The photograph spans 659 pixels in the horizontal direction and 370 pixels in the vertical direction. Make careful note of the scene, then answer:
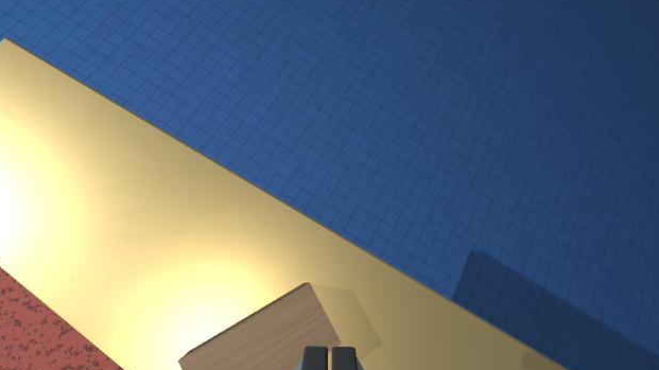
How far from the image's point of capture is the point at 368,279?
0.765 feet

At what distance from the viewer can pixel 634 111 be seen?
1586 mm

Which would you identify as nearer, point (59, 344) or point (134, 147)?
point (59, 344)

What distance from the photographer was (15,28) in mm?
1146

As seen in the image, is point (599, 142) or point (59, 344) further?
point (599, 142)

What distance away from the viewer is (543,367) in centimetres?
24.0

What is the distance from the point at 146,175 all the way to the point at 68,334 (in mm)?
101

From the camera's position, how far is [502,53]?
152.9 centimetres

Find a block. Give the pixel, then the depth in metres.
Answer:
(266, 338), 0.188 metres

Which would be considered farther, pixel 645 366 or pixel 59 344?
pixel 645 366

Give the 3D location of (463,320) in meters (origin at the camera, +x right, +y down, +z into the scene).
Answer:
(0.095, 0.097, 0.238)

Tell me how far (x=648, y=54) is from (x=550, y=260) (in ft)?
4.354

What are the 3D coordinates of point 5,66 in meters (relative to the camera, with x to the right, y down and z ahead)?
(-0.218, -0.080, 0.226)

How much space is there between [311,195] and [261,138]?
0.275m

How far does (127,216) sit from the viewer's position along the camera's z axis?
21.5 cm

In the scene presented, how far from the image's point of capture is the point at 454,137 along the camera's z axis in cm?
135.9

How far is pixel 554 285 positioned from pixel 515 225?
0.262 meters

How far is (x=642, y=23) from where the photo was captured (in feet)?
5.812
